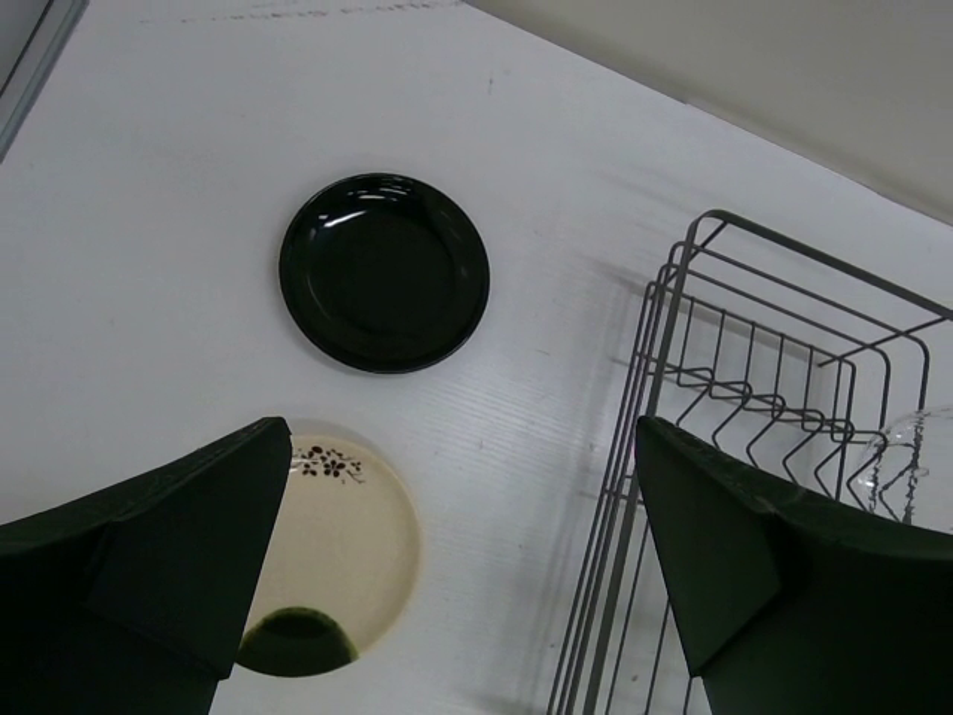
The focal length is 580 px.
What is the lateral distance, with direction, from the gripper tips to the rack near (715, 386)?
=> Just about 20.6 centimetres right.
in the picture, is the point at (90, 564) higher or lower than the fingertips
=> The point at (90, 564) is lower in the picture.
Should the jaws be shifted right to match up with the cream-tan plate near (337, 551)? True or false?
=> False.
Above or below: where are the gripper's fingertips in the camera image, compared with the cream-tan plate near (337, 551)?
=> The gripper's fingertips appear above the cream-tan plate near (337, 551) in the camera image.
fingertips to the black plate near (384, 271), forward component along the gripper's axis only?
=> The black plate near (384, 271): 24.4 centimetres.
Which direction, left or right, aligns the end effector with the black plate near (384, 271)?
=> Confirmed: left.
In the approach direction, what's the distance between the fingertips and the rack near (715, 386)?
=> Estimated 21.4 centimetres.
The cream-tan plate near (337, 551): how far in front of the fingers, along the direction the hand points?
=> That'd be 6.8 centimetres.
